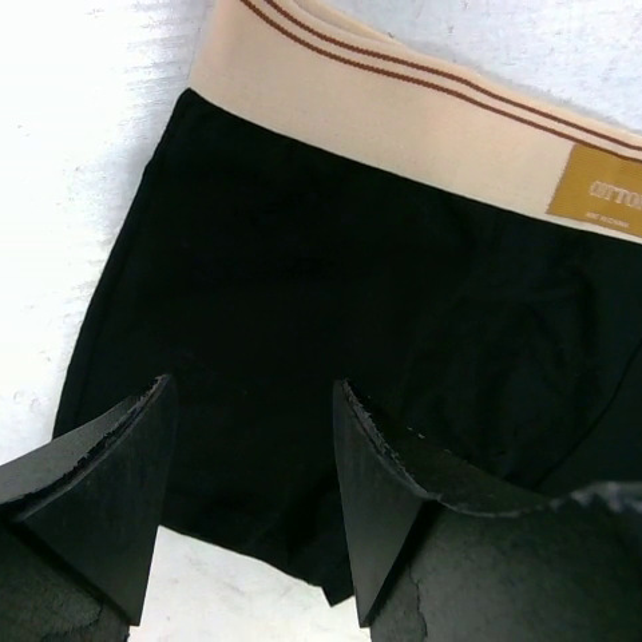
Query: Quick one: depth of the black fabric @ (278, 268)? Roughly is fine.
Result: 190 millimetres
Query: Should you shift left or right to be lined up with the tan waistband @ (296, 67)?
Result: right
Query: how far do I still have to push forward to be even with the tan waistband @ (296, 67)
Roughly is fine.
Result: 80 millimetres
Query: Determine whether the gripper is lined up with the black fabric @ (278, 268) to a tolerance of 23 millimetres.
Result: yes
